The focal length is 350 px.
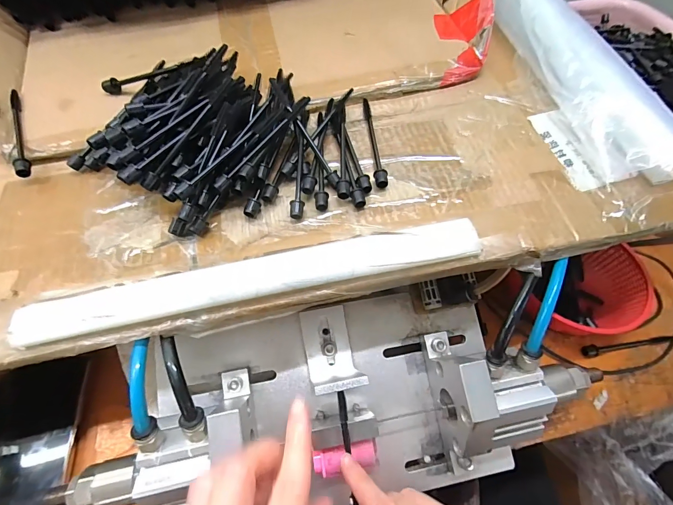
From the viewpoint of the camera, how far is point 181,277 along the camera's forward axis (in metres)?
0.219

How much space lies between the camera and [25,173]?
0.261 meters

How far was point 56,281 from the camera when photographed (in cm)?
23.0

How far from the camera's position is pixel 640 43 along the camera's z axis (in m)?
0.414

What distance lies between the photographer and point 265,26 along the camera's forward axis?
344 millimetres

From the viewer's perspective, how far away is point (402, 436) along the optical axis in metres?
0.285

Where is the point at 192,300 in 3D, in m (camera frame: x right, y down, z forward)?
(-0.089, 0.029, 0.213)

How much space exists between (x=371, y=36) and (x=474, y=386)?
330 millimetres

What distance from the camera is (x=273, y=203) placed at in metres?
0.262

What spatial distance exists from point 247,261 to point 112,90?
21.0cm

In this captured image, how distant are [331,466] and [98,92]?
362 mm

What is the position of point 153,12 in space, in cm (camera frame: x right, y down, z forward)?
(-18.4, -24.2, 34.8)

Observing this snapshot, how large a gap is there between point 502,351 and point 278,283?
159mm

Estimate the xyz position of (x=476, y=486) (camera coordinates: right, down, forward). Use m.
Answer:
(0.176, 0.293, 0.434)

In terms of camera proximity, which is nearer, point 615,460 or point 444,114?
point 444,114

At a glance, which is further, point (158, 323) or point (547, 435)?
point (547, 435)

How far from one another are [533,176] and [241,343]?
27.2 cm

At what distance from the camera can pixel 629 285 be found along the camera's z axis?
14.40 inches

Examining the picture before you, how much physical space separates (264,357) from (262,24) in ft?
1.055

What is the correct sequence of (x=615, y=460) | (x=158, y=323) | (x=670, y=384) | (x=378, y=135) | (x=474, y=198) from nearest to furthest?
(x=158, y=323), (x=474, y=198), (x=378, y=135), (x=670, y=384), (x=615, y=460)

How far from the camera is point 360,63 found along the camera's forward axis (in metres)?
0.322

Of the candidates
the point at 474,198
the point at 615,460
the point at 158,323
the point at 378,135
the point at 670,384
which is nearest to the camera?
the point at 158,323

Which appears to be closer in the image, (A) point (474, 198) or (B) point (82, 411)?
(A) point (474, 198)
